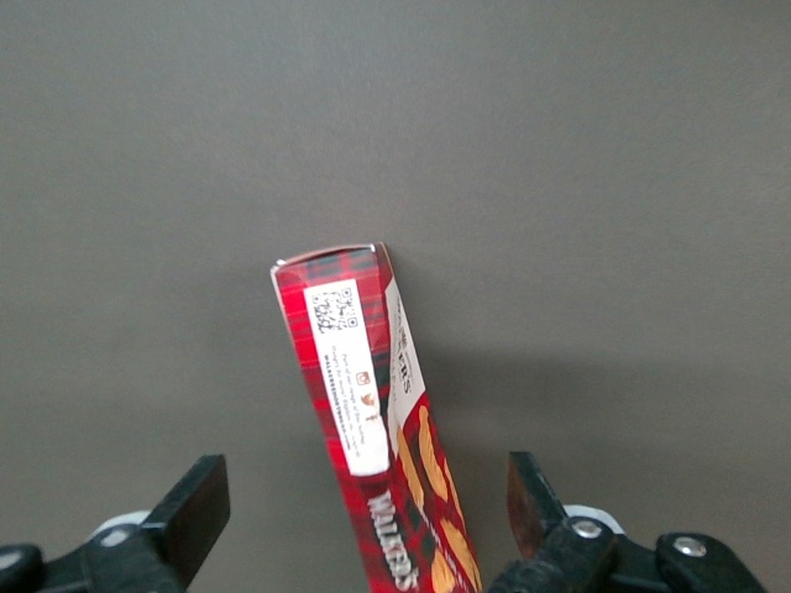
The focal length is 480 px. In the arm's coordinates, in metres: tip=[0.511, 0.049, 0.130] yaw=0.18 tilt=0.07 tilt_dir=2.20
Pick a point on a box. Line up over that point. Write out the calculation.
Box: pixel (360, 395)
Spot straight below the gripper: (367, 440)
Offset right in the picture ≈ -0.002 m
Offset up in the picture ≈ 0.017 m
Picture right, in the arm's axes = (cos(yaw), sin(yaw)) = (cos(0.18), sin(0.18)) = (0.984, 0.179)
Picture up, in the arm's axes = (-sin(yaw), cos(yaw)) = (-0.179, 0.984)
Move = offset right × picture right + offset up × picture up = -0.002 × (0.984, 0.179) + 0.017 × (-0.179, 0.984) = (-0.005, 0.016) m
Goal = tip + move = (0.511, 0.049) + (-0.005, 0.016) = (0.506, 0.065) m
Length of the move = √((-0.005)² + 0.016²) = 0.017 m
Lined up before the move (within 0.02 m)? 0.017 < 0.02, so yes
